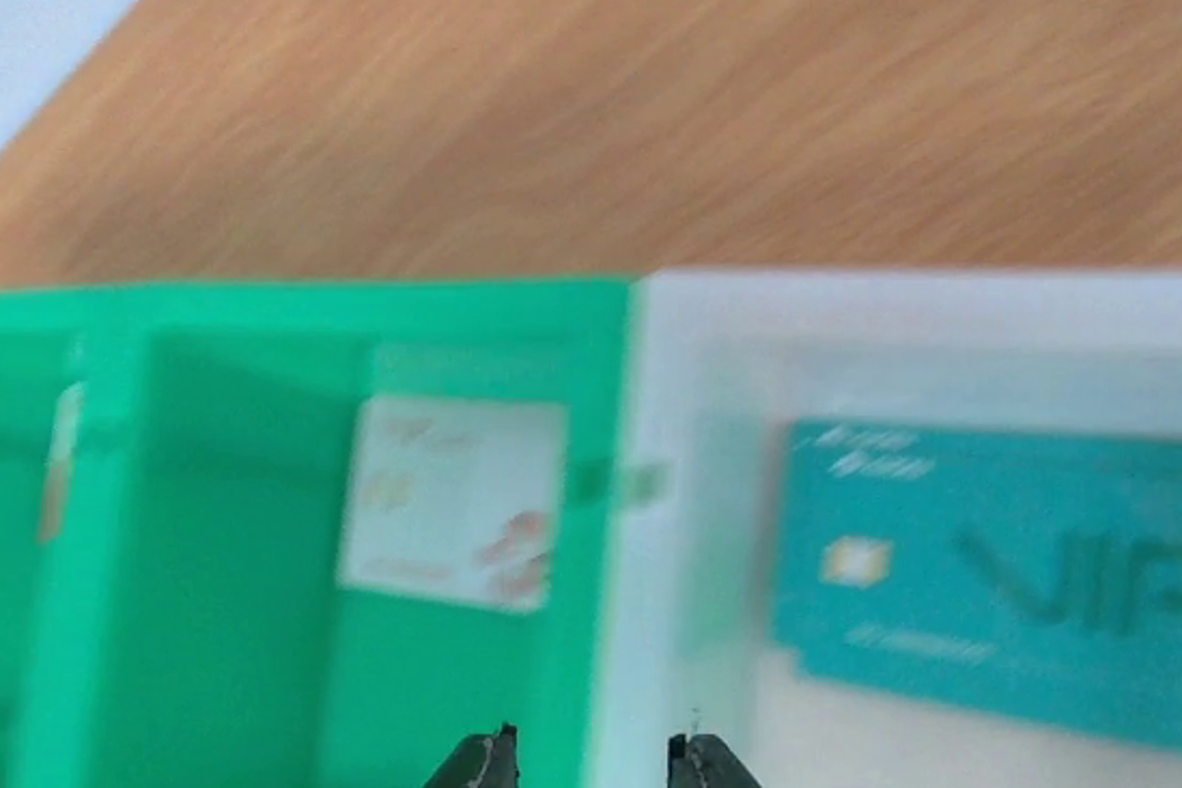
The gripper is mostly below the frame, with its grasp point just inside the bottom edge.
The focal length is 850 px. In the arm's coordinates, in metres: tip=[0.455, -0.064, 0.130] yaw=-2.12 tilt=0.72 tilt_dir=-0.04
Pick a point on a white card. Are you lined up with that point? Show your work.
White card: pixel (455, 483)
Spot straight below the gripper: (701, 730)
Error right in the image ≈ -0.084 m
Error up in the image ≈ 0.053 m
Image right, in the arm's axes = (cos(yaw), sin(yaw)) = (cos(-2.12), sin(-2.12)) = (-0.522, -0.853)
Image up, in the arm's axes = (-sin(yaw), cos(yaw)) = (0.853, -0.522)
Move = error right · image right + error up · image up = -0.084 · (-0.522, -0.853) + 0.053 · (0.853, -0.522) = (0.089, 0.044) m
Target = tip + move = (0.455, -0.064) + (0.089, 0.044) = (0.544, -0.020) m
Length of the move = √(0.089² + 0.044²) = 0.099 m
Lined up (within 0.02 m)? 0.099 ≥ 0.02, so no
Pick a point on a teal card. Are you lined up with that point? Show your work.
Teal card: pixel (1073, 593)
Spot straight below the gripper: (701, 730)
Error right in the image ≈ 0.060 m
Error up in the image ≈ 0.023 m
Image right, in the arm's axes = (cos(yaw), sin(yaw)) = (cos(-2.12), sin(-2.12)) = (-0.522, -0.853)
Image up, in the arm's axes = (-sin(yaw), cos(yaw)) = (0.853, -0.522)
Move = error right · image right + error up · image up = 0.060 · (-0.522, -0.853) + 0.023 · (0.853, -0.522) = (-0.012, -0.063) m
Target = tip + move = (0.455, -0.064) + (-0.012, -0.063) = (0.443, -0.127) m
Length of the move = √((-0.012)² + (-0.063)²) = 0.064 m
Lined up (within 0.02 m)? 0.064 ≥ 0.02, so no
